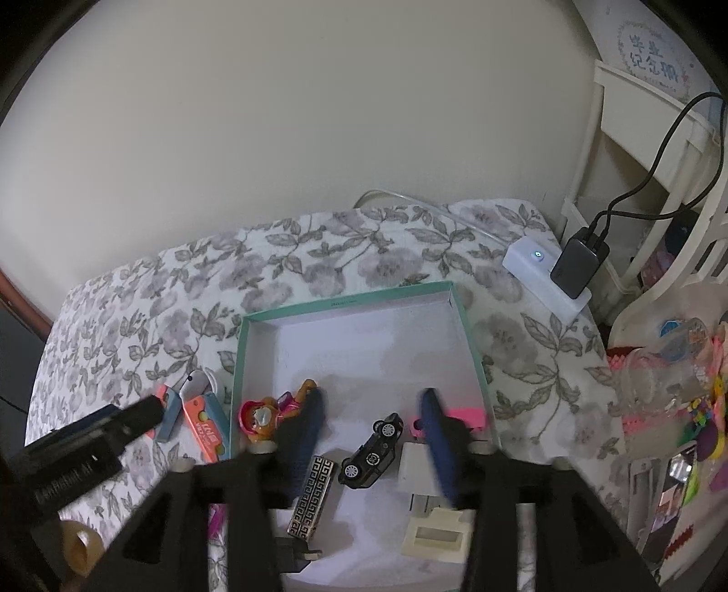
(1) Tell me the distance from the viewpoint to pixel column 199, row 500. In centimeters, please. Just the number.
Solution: 5.5
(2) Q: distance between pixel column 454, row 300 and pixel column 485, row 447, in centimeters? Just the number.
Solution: 22.7
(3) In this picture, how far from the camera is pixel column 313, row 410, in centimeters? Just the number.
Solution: 10.1
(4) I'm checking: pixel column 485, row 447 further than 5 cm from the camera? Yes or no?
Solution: Yes
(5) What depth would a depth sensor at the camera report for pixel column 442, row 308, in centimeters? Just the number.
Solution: 29.5
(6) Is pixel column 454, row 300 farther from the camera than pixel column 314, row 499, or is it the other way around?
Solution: pixel column 454, row 300
